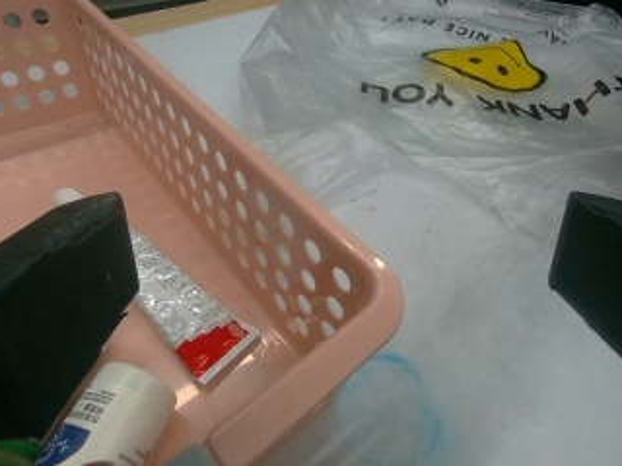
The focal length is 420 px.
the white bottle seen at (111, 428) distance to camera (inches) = 5
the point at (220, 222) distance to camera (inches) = 8
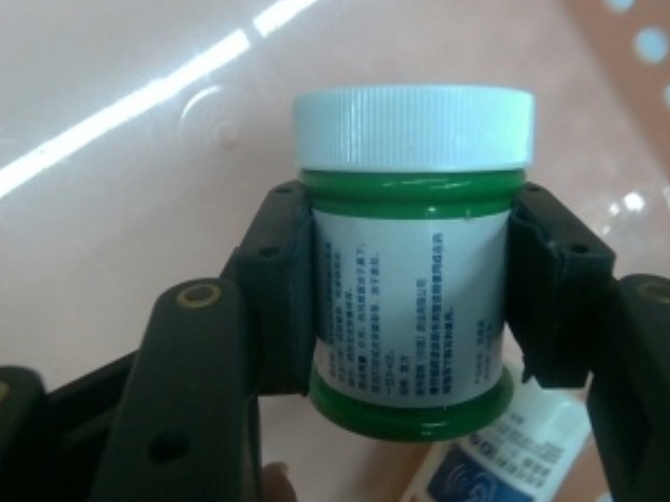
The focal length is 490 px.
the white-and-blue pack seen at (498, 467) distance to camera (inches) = 4
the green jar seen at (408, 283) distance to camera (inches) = 3
